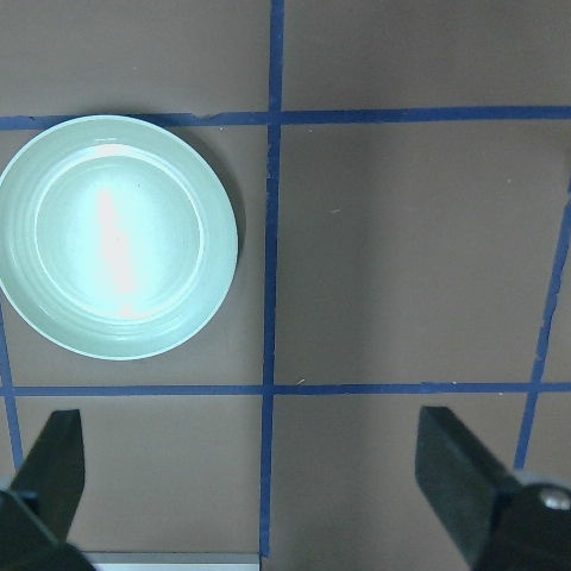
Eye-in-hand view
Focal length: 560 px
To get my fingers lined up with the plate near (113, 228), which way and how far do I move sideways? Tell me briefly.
From here, 0.096 m to the left.
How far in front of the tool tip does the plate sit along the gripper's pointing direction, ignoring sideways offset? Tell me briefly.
Estimated 0.300 m.
